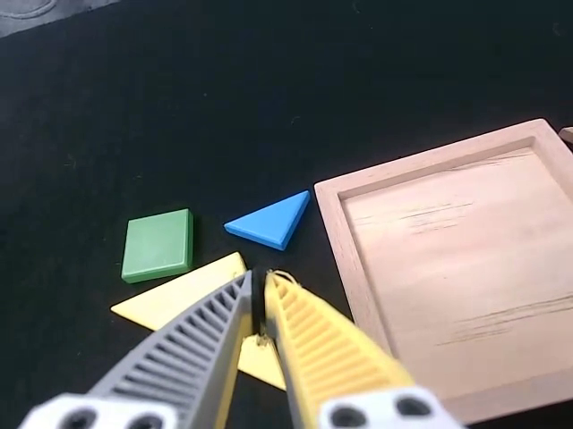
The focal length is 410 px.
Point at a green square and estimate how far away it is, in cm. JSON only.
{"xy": [158, 244], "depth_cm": 20.4}
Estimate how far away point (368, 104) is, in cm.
23.7
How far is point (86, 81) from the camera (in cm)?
30.4
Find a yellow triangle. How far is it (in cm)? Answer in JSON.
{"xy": [183, 293], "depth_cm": 18.7}
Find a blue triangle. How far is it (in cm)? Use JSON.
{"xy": [273, 221], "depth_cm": 20.1}
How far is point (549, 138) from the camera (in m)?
0.193
